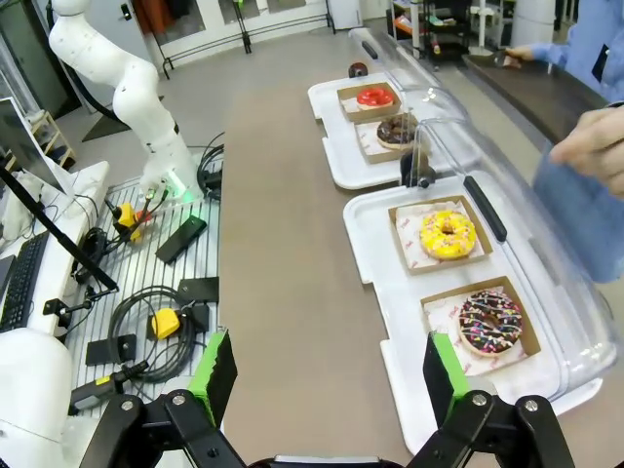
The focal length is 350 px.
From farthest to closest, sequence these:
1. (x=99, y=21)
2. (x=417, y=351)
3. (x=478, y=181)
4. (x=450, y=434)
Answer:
(x=99, y=21), (x=417, y=351), (x=478, y=181), (x=450, y=434)

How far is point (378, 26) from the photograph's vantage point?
326.0cm

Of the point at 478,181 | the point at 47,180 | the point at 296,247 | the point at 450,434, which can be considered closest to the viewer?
the point at 450,434

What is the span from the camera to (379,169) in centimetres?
69.5

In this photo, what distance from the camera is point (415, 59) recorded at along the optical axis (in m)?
0.626

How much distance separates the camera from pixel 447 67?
8.933 feet

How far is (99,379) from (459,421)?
2.528 feet

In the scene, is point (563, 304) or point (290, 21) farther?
point (290, 21)

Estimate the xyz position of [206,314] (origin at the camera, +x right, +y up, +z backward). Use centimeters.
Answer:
(-22.8, -15.4, -72.4)

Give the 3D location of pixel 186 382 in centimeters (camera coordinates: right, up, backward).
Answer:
(-25.2, -28.1, -63.9)

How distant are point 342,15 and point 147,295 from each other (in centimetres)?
369.6

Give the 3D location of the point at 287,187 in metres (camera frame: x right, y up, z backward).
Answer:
(-0.053, 0.113, -0.725)

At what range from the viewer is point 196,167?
1002mm

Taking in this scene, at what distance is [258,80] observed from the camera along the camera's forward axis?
111.45 inches

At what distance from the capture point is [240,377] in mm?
487

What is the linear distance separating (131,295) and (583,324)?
2.815 ft

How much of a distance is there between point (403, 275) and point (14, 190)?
0.688 meters

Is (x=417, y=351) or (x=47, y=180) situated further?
(x=47, y=180)

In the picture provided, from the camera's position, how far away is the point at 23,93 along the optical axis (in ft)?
8.054

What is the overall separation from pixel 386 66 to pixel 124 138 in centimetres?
291.3

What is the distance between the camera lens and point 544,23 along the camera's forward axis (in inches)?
85.24

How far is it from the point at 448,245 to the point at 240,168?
1.643 feet

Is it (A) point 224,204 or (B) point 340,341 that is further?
(A) point 224,204
